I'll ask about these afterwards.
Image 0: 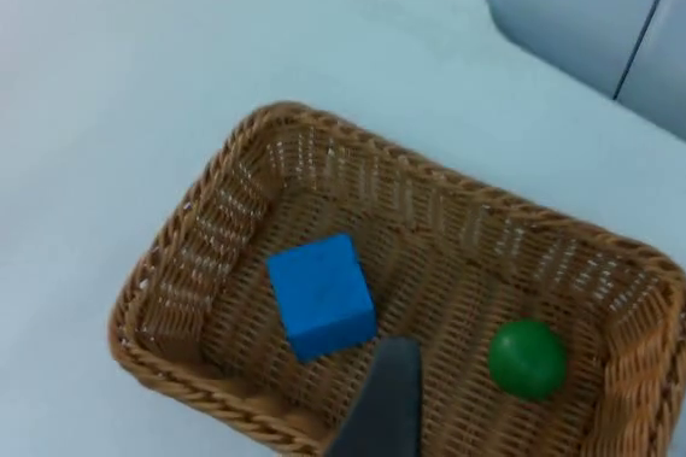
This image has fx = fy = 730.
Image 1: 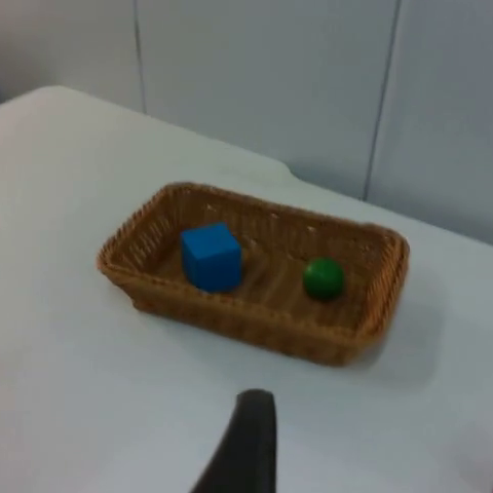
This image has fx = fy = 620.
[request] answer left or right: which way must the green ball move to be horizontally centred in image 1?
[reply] left
